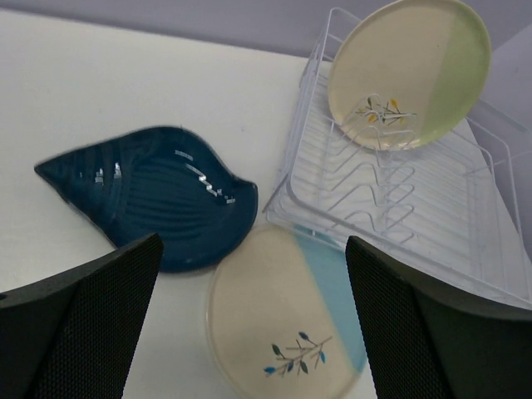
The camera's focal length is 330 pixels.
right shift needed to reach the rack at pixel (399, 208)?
yes

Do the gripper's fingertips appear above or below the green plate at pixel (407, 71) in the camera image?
In the camera image, the gripper's fingertips are below the green plate at pixel (407, 71).

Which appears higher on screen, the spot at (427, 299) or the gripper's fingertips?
In the picture, the gripper's fingertips appear higher than the spot at (427, 299).

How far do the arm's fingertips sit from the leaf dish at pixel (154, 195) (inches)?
The distance from the fingertips to the leaf dish at pixel (154, 195) is 8.9 inches.

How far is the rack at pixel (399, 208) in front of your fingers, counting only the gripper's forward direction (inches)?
In the pointing direction, the distance still to close between the jaws and the rack at pixel (399, 208) is 9.1 inches.

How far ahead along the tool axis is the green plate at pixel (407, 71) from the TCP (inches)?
The approach depth from the fingertips to the green plate at pixel (407, 71) is about 11.9 inches.

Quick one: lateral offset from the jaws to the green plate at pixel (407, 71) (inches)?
For the fingers to line up with the green plate at pixel (407, 71), the hand should shift 7.1 inches to the right.

